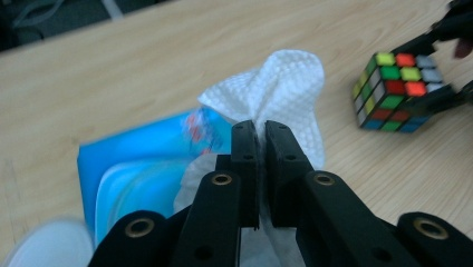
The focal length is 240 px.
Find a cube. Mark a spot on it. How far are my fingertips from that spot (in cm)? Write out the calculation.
Where the fingertips would meet: pixel (257, 149), depth ≈ 11.4 cm
Cube: pixel (401, 76), depth ≈ 22.2 cm
Forward = object depth - fingertip depth = 22.2 - 11.4 = 10.8 cm
Right of the fingertips ≈ 14.2 cm
Down from the fingertips ≈ -6.1 cm
Distance = sqrt(forward^2 + right^2 + down^2) = sqrt(10.8^2 + 14.2^2 + (-6.1)^2) = 18.9 cm
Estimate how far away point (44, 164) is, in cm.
24.1
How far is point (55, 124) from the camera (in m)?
0.269
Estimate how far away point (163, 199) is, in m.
0.152
